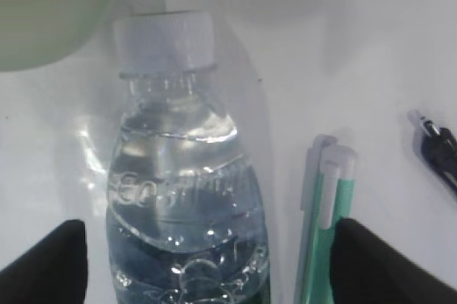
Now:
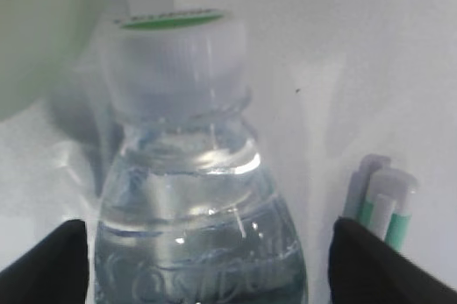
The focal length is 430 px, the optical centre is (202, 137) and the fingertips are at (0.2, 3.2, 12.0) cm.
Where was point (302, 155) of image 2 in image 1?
[266, 132]
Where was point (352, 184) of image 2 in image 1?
[308, 158]
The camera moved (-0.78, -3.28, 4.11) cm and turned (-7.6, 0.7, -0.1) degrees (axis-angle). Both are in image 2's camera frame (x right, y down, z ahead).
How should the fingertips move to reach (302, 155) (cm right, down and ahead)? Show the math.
In image 1: (266, 132)
Lens distortion: small
Corrected for the turn = (266, 132) rotated by (7.6, -0.7, 0.1) degrees = (261, 75)
Shift in y = 75 - 155 = -80 px
Pixels from centre = 75 - 137 = -62 px
Depth = (focal length × move down - pixels from centre × move ahead) / shift = (430 × (-3.28) - (-62) × 4.11) / (-80) = (-1410.4 - (-254.82)) / (-80) = -1155.58 / (-80) = 14.4 cm
Right of the camera = (x - centre x) × depth / focal length = (302 - 202) × 14.4 / 430 = 3.3 cm
Down from the camera = (y - centre y) × depth / focal length = (155 - 137) × 14.4 / 430 = 0.6 cm
Offset = (right, down, depth) - fingertips = (3.3, 0.6, 14.4) - (0.2, 3.2, 12.0) = (3.1, -2.6, 2.4) cm
Between the fingers? no
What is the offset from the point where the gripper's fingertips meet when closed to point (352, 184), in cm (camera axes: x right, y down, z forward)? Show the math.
In image 1: (308, 158)
Lens distortion: small
Corrected for the turn = (308, 158) rotated by (7.6, -0.7, 0.1) degrees = (303, 101)
Shift in y = 101 - 184 = -83 px
Pixels from centre = 101 - 137 = -36 px
Depth = (focal length × move down - pixels from centre × move ahead) / shift = (430 × (-3.28) - (-36) × 4.11) / (-83) = (-1410.4 - (-147.96)) / (-83) = -1262.44 / (-83) = 15.2 cm
Right of the camera = (x - centre x) × depth / focal length = (352 - 202) × 15.2 / 430 = 5.3 cm
Down from the camera = (y - centre y) × depth / focal length = (184 - 137) × 15.2 / 430 = 1.7 cm
Offset = (right, down, depth) - fingertips = (5.3, 1.7, 15.2) - (0.2, 3.2, 12.0) = (5.1, -1.5, 3.2) cm
Between the fingers? no
